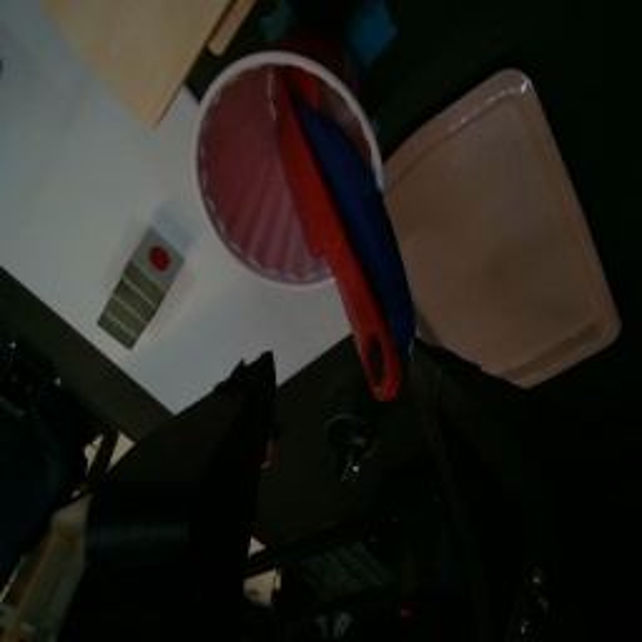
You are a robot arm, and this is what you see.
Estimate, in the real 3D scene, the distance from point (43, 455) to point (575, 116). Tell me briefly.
Point (43, 455) and point (575, 116) are 0.953 m apart.
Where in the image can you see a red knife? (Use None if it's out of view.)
(322, 191)
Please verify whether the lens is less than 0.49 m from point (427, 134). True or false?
true
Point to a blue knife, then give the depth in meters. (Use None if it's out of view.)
(372, 252), 0.166 m
